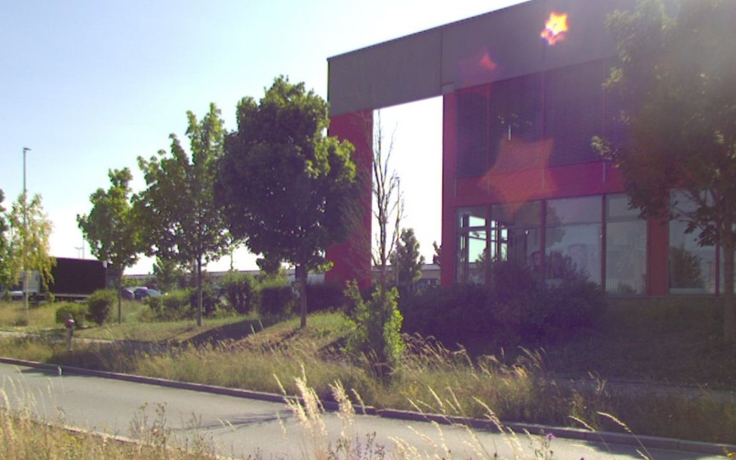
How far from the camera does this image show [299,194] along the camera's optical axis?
2139 cm

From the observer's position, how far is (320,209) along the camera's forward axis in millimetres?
25590

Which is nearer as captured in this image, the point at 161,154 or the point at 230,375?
the point at 230,375

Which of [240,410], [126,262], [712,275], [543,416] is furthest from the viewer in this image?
[126,262]

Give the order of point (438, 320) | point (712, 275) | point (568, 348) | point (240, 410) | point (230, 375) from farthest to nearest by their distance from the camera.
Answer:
point (712, 275), point (438, 320), point (568, 348), point (230, 375), point (240, 410)

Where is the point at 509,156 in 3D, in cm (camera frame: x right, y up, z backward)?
(522, 260, -2667)

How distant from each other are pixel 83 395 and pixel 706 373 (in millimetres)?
12177

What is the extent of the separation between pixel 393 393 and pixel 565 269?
15.3 m

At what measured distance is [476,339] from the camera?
765 inches

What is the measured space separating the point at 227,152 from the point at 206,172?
11.9 feet

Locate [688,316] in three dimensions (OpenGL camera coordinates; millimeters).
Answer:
(8552, -2258, -19000)

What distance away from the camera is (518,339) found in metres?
18.1

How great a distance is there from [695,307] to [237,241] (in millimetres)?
14390

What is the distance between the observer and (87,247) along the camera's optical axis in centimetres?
2937

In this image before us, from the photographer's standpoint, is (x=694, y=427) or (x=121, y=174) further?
(x=121, y=174)

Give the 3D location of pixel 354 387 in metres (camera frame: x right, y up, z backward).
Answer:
(-0.23, -2.54, -11.65)

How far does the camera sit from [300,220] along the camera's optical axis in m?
22.0

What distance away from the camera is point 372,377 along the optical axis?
12.0 meters

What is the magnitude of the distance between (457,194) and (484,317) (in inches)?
385

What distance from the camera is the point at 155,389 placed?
13.5m

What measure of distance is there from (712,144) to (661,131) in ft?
5.68

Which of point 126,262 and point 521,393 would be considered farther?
point 126,262

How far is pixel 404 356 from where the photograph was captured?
12430mm
